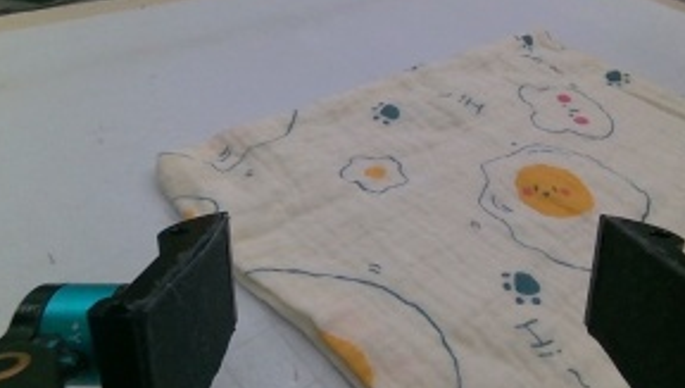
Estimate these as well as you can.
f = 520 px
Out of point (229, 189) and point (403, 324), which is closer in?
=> point (403, 324)
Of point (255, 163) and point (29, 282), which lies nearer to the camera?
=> point (29, 282)
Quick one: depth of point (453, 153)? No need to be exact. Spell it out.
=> twenty-five centimetres
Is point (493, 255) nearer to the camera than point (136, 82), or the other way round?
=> point (493, 255)
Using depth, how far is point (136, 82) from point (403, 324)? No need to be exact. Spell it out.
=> twenty centimetres
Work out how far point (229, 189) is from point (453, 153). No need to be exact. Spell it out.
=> eleven centimetres
